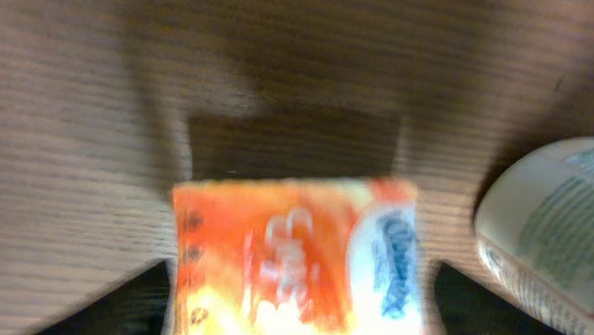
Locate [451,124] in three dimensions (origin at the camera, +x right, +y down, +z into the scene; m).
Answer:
(0.053, -0.015, 0.105)

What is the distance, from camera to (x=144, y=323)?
81 mm

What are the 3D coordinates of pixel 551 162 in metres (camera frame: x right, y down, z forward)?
(0.089, -0.002, 0.105)

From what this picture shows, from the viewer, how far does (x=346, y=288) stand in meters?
0.09

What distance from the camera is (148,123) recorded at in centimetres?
9.4

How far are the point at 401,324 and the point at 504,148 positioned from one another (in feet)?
0.24

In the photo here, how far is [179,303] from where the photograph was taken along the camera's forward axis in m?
0.08

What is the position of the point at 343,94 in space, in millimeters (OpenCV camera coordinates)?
(15, -23, 96)

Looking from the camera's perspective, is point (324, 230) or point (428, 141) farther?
point (428, 141)

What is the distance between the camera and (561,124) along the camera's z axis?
10.8cm

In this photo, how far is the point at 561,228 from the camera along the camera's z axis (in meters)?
0.09

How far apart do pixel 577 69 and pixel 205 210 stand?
127 mm

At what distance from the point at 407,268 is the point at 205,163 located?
0.233 feet

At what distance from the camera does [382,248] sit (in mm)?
88

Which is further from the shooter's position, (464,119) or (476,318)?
(464,119)

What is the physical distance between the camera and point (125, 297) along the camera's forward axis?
0.07 metres

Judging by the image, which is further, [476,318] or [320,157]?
[320,157]

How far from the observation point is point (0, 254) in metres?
0.11

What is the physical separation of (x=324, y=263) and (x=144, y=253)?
7.2 centimetres

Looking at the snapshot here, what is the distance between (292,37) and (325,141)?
34 millimetres
